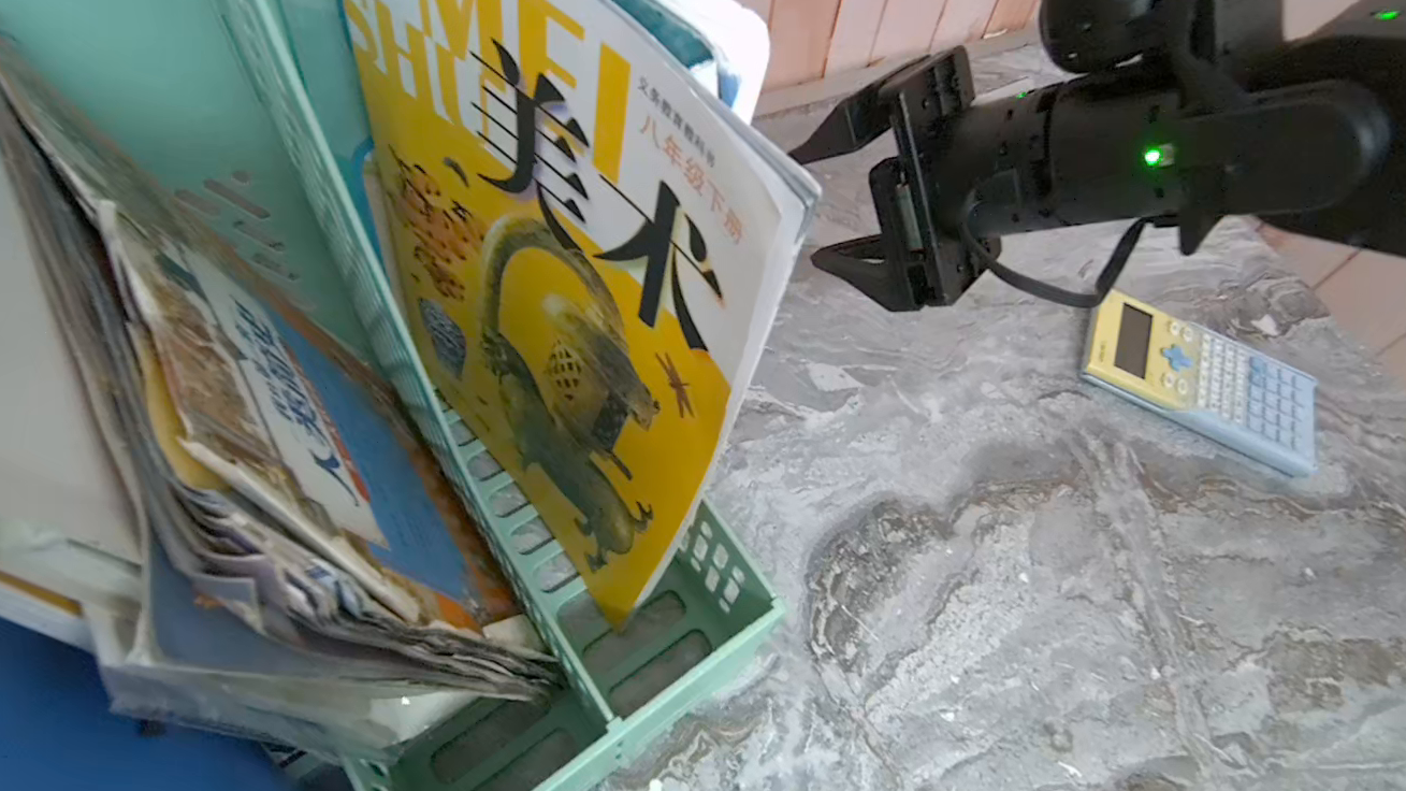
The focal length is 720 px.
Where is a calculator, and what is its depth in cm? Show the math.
Pixel: (1203, 380)
Endpoints: (1089, 328), (1314, 433)
Size in the image = √((1314 - 1089)² + (433 - 328)²) = 248 px
Physical size ≈ 16.3 cm
Distance from the camera = focal length · physical size / size in the image = 720 · 16.3 / 248 = 47.3 cm
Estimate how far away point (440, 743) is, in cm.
33.0
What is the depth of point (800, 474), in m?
0.427
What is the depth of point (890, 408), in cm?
45.8
